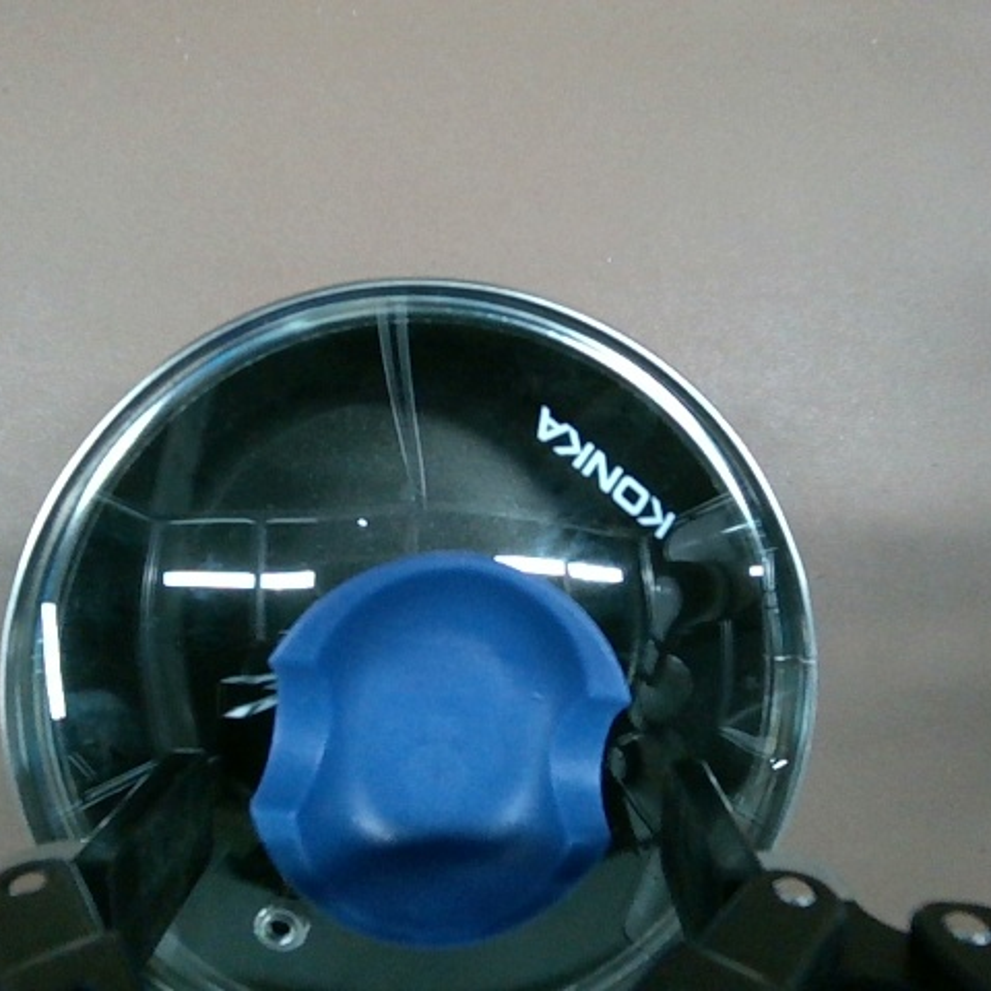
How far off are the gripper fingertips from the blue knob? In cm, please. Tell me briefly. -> approx 4.5 centimeters
